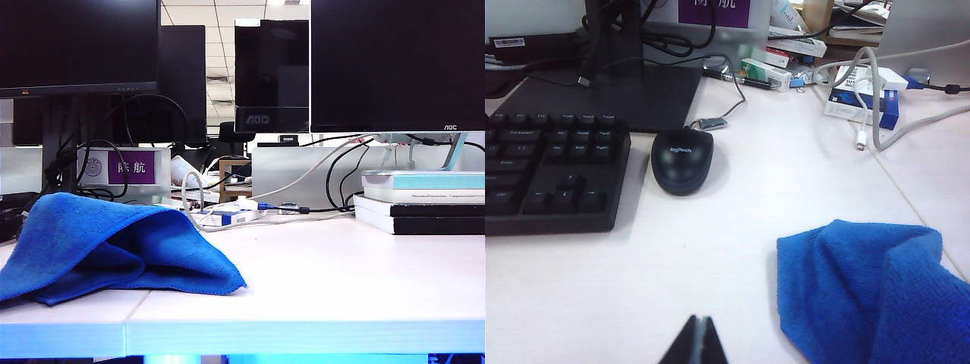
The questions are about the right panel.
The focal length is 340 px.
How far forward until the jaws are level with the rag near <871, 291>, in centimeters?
About 9.7 cm along the axis.
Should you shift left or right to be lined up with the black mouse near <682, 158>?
Left, that's it.
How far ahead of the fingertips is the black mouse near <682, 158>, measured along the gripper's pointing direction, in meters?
That'd be 0.229 m.
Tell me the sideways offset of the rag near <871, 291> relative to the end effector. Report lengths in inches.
3.8 in to the right.
